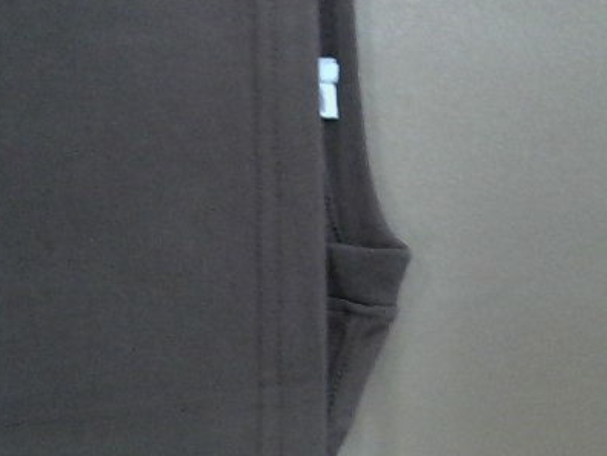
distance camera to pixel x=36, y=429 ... 211 millimeters.
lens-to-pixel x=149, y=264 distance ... 219 millimeters.
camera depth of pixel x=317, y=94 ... 231 millimeters.
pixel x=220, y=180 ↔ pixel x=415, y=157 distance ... 65 millimeters.
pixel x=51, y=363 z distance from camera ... 213 millimeters.
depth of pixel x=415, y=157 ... 236 millimeters.
